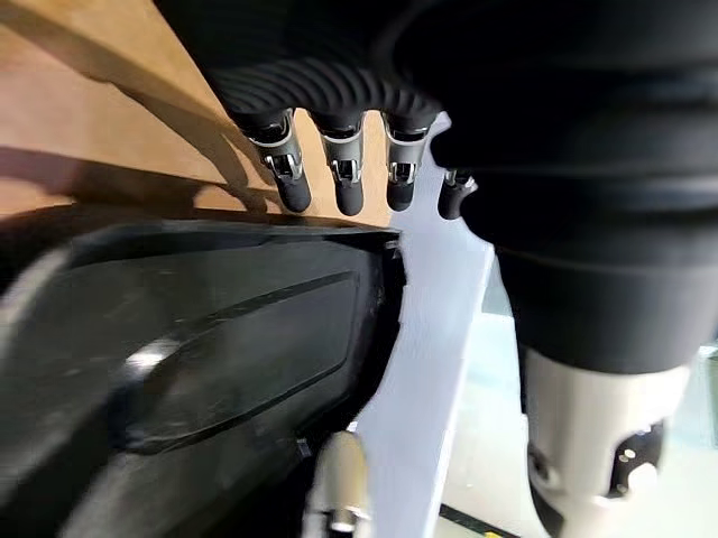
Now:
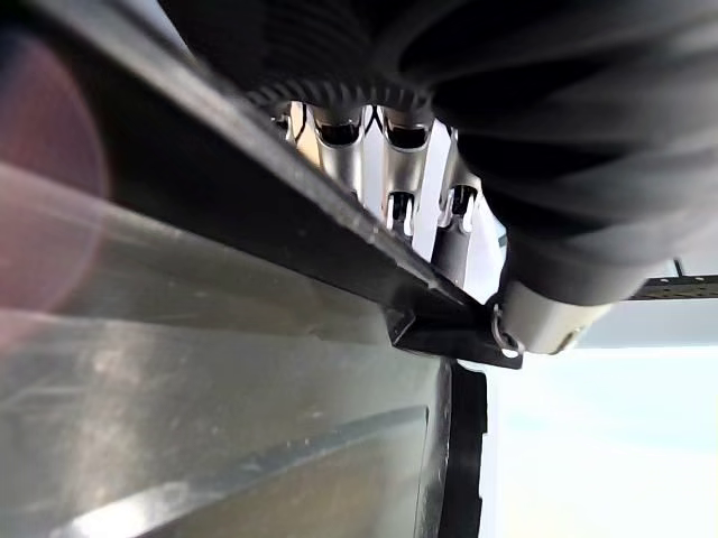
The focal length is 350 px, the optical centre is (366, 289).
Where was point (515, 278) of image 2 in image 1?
on the gripper
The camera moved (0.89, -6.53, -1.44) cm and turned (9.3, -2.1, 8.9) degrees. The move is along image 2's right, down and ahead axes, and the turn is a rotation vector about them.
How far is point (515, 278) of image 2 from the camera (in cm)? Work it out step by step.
Match in image 1: it moves with the camera, so can't triangulate
Depth ~ 9.3 cm
